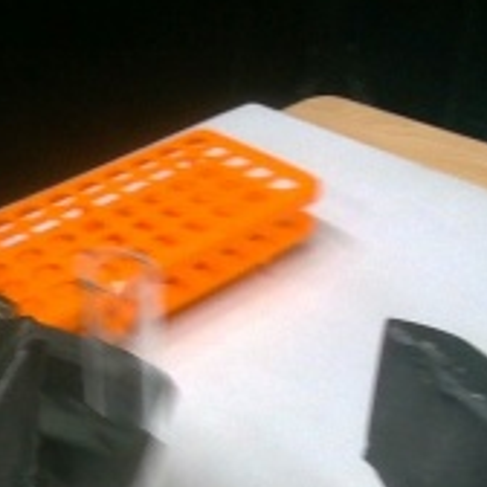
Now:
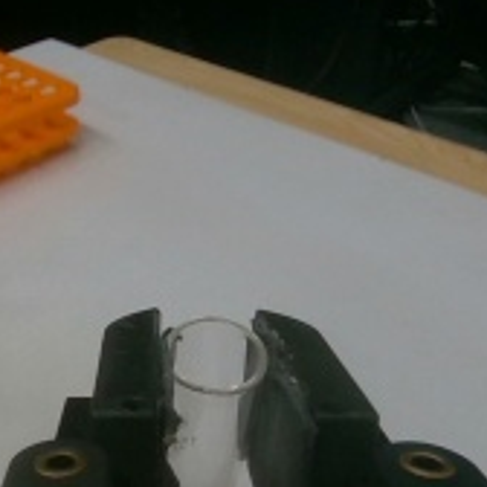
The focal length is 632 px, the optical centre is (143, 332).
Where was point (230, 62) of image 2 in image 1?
[407, 99]
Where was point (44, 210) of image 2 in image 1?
[281, 333]
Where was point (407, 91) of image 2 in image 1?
out of view
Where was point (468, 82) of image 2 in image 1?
out of view
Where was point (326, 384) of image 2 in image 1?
on the gripper
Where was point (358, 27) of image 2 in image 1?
out of view
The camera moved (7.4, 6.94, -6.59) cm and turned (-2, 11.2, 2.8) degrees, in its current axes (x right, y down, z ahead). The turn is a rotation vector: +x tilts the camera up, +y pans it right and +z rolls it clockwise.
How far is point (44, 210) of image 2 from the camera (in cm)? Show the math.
Same point in image 1: (281, 333)
Lens distortion: small
With the camera's turn undone = (281, 333) rotated by (2, -11.2, -2.8) degrees = (155, 307)
Shift in x = 155 - 44 = 111 px
Pixels from centre = 155 - 143 = 12 px
Depth = (focal length * move right - pixels from centre * move ahead) / shift = (632 * 7.4 - 12 * (-6.59)) / 111 = (4676.8 - (-79.08)) / 111 = 4755.88 / 111 = 42.8 cm
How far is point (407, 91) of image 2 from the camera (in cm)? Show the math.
Same point in image 1: out of view, so can't triangulate
Depth ~ 183.5 cm
